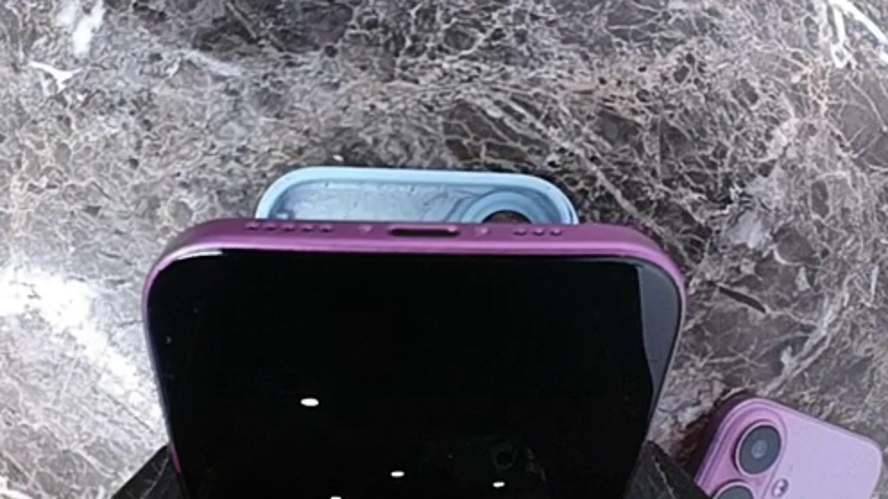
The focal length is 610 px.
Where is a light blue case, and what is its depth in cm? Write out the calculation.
Position in the image: (418, 197)
Edge pixels: (266, 192), (568, 199)
Span in the image = sqrt((568 - 266)**2 + (199 - 192)**2) = 302 px
Physical span ~ 7.3 cm
Distance from the camera = focal length * physical span / span in the image = 610 * 7.3 / 302 = 14.7 cm
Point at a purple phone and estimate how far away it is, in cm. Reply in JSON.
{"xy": [412, 421], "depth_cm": 7.7}
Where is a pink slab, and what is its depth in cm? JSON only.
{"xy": [788, 478], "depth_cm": 13.3}
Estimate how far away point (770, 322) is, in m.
0.147
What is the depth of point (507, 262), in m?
0.070
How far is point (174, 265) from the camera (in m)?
0.068
